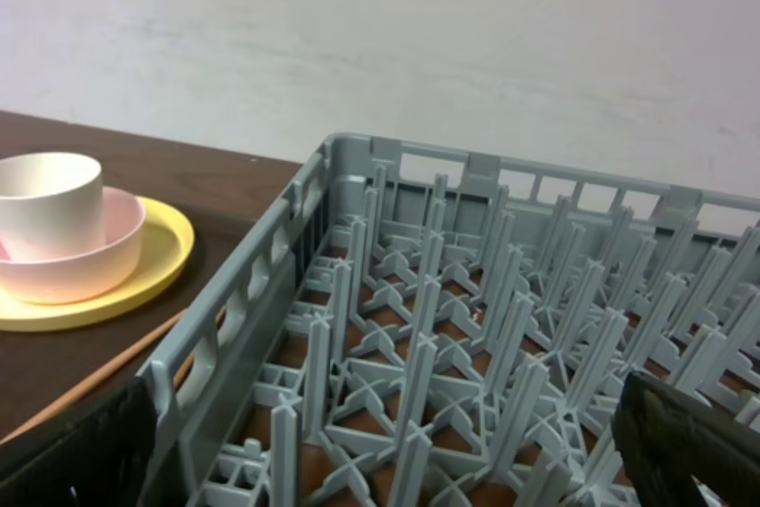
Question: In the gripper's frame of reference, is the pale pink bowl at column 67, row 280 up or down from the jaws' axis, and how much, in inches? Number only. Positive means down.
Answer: 3.4

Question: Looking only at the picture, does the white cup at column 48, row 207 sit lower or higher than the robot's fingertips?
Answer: higher

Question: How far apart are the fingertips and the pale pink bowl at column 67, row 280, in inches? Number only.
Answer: 12.4

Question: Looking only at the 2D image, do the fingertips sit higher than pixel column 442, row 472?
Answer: yes

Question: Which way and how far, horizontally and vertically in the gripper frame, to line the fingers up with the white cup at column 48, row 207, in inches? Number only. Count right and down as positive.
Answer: [-8.4, 1.3]

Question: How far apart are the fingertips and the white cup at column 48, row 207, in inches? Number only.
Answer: 11.9

